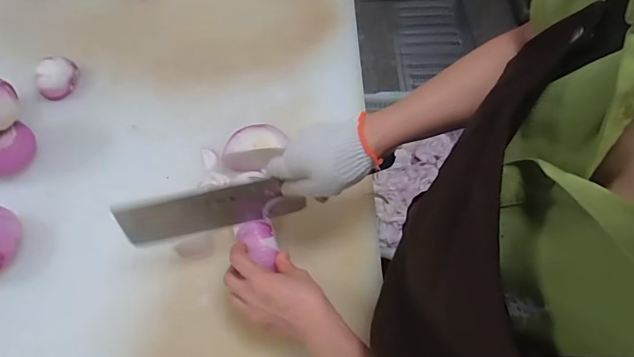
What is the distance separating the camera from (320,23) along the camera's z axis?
731 millimetres

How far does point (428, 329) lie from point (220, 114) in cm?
47.8

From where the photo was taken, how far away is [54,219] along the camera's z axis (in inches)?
22.51

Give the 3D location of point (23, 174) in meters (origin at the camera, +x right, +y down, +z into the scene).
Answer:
(-0.414, -0.006, 0.593)

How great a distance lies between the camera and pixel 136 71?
682mm

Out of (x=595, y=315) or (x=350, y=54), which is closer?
(x=595, y=315)

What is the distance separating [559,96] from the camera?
23.8cm

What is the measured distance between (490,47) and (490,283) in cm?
29.0

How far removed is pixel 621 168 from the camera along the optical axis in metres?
0.219

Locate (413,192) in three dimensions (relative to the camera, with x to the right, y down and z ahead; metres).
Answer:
(0.231, 0.034, 1.012)

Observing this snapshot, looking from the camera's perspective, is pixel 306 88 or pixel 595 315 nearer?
pixel 595 315

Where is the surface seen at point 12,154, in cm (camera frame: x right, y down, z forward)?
(-41.9, -3.3, 57.9)

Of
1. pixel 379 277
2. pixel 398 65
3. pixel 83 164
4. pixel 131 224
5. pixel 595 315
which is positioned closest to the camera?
pixel 595 315

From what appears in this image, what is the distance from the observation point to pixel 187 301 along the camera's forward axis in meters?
0.518

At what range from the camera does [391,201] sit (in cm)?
100.7

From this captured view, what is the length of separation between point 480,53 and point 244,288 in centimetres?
34.6

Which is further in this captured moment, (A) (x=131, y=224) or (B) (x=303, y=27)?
(B) (x=303, y=27)

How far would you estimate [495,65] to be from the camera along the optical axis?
1.347 feet

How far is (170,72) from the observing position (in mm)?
689

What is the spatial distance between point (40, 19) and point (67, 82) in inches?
7.76

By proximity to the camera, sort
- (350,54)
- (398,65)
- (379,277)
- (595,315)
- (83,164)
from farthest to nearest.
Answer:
(398,65) → (350,54) → (83,164) → (379,277) → (595,315)

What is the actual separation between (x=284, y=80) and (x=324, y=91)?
2.83 inches

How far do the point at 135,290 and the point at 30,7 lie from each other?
1.910ft
